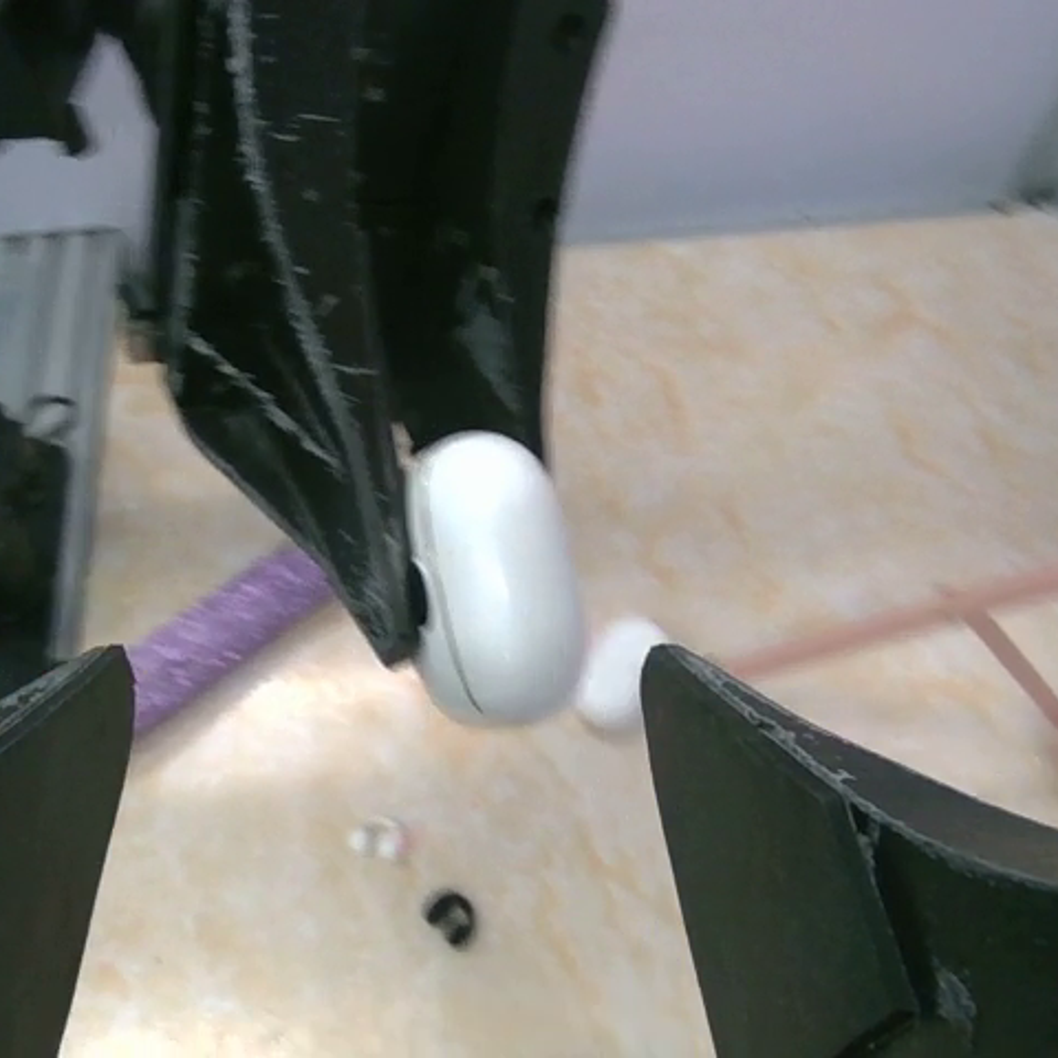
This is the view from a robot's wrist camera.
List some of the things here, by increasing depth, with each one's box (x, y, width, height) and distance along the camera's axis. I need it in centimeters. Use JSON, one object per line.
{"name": "small white plastic part", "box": [408, 432, 178, 293], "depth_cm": 16.4}
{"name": "small white plastic part", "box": [348, 816, 62, 46], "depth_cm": 47.9}
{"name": "small white plastic part", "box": [577, 617, 93, 115], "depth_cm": 49.9}
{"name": "purple cylinder", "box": [128, 547, 203, 189], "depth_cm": 50.3}

